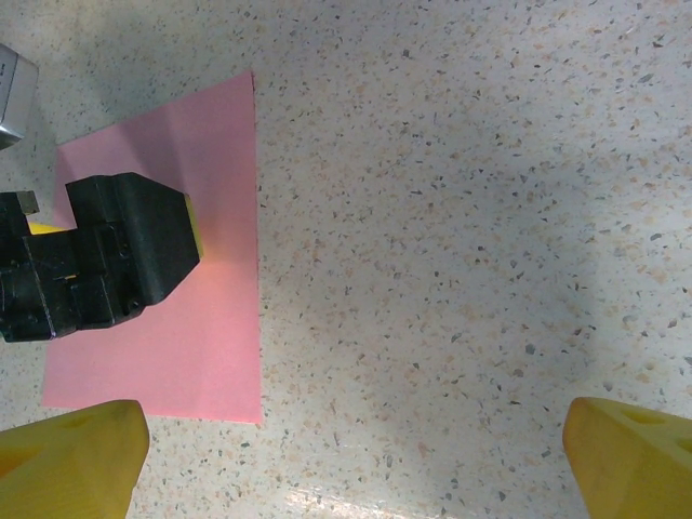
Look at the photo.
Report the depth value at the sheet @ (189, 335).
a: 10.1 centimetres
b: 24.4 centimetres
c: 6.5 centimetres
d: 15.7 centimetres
b: 24.4 centimetres
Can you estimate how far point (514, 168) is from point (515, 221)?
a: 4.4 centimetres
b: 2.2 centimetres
b: 2.2 centimetres
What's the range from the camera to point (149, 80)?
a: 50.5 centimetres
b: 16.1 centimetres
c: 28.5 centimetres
c: 28.5 centimetres
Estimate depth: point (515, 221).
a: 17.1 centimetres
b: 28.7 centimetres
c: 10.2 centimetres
a: 17.1 centimetres
